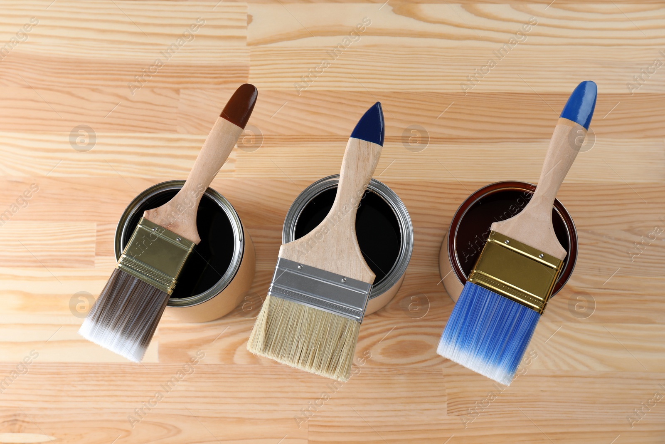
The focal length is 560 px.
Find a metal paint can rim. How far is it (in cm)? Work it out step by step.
Location: (522, 188)
Edges: (453, 216), (578, 240)
Apparent size = √((578 - 453)² + (240 - 216)²) = 127 px
Physical size ≈ 9.8 cm
Distance = focal length · physical size / apparent size = 560 · 9.8 / 127 = 43.2 cm
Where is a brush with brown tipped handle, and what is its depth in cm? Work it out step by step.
Location: (162, 245)
Edges: (106, 347), (250, 85)
Apparent size = √((250 - 106)² + (347 - 85)²) = 299 px
Physical size ≈ 21.4 cm
Distance = focal length · physical size / apparent size = 560 · 21.4 / 299 = 40.1 cm
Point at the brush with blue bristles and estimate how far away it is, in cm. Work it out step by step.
Location: (516, 265)
Edges: (474, 369), (590, 81)
Apparent size = √((590 - 474)² + (369 - 81)²) = 310 px
Physical size ≈ 22.1 cm
Distance = focal length · physical size / apparent size = 560 · 22.1 / 310 = 39.9 cm
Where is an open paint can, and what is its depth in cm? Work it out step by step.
Location: (207, 259)
Edges: (152, 186), (236, 306)
Apparent size = √((236 - 152)² + (306 - 186)²) = 146 px
Physical size ≈ 11.5 cm
Distance = focal length · physical size / apparent size = 560 · 11.5 / 146 = 44.1 cm
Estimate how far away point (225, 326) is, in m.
0.510
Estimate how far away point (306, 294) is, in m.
0.393
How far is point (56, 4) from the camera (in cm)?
57.5
